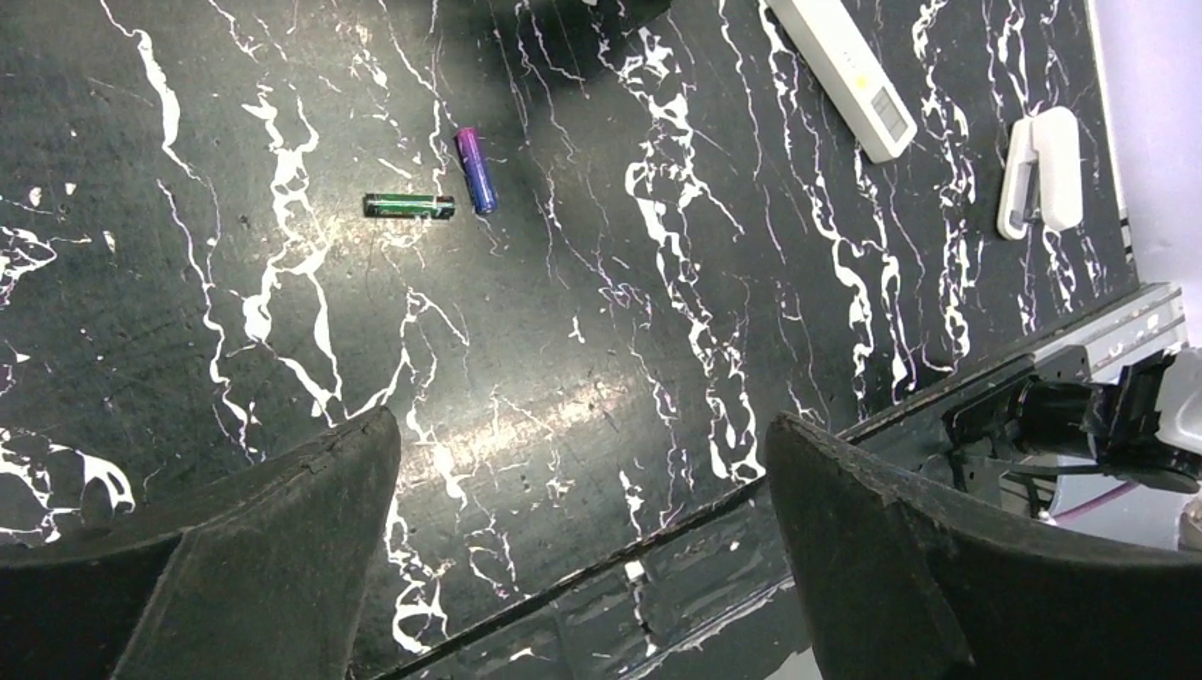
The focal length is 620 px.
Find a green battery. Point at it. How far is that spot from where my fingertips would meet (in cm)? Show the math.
Where the fingertips would meet: at (580, 419), depth ≈ 14.9 cm
Green battery: at (382, 204), depth ≈ 29.6 cm
Forward = object depth - fingertip depth = 29.6 - 14.9 = 14.7 cm
Right of the fingertips ≈ -9.8 cm
Down from the fingertips ≈ -8.6 cm
Distance = √(forward² + right² + down²) = √(14.7² + (-9.8)² + (-8.6)²) = 19.6 cm
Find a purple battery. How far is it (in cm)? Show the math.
Position in the image: (482, 190)
Opposite edges: (462, 128), (489, 213)
Size in pixels = √((489 - 462)² + (213 - 128)²) = 89 px
Physical size ≈ 4.5 cm
Distance = focal length × physical size / size in pixels = 620 × 4.5 / 89 = 31.3 cm
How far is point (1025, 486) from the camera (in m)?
0.528
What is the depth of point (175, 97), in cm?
26.5
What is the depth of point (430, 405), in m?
0.313
